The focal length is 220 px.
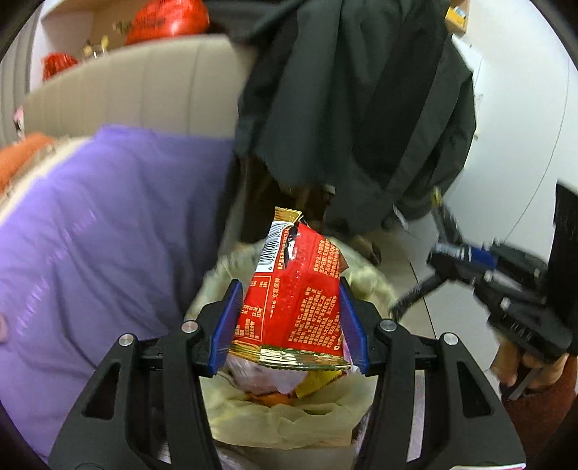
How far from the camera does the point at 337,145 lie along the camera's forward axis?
1.605 ft

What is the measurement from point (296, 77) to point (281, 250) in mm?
459

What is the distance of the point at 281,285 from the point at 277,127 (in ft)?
1.537

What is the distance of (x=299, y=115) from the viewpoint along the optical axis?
0.439 meters

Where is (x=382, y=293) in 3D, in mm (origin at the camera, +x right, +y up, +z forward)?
(104, -67, 216)

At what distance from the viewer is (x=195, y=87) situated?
0.527 meters

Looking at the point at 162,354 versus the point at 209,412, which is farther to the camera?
the point at 209,412

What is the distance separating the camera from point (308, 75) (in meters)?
0.392

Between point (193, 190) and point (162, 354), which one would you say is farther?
point (193, 190)

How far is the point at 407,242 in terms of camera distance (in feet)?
3.836

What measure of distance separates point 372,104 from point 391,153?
0.109 meters

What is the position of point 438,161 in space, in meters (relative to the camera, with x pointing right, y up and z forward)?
(0.374, 0.169, 0.432)

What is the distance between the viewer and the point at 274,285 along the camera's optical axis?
102 millimetres

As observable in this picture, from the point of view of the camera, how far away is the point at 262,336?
9.4 centimetres

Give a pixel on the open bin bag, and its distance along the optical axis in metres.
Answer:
[281, 415], 0.129 metres

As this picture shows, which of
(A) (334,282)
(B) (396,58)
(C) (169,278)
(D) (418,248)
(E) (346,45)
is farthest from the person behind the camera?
(D) (418,248)

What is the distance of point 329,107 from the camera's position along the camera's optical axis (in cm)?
43.9

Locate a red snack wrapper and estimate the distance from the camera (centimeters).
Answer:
(296, 300), 9.9 centimeters

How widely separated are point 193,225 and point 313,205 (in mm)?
803
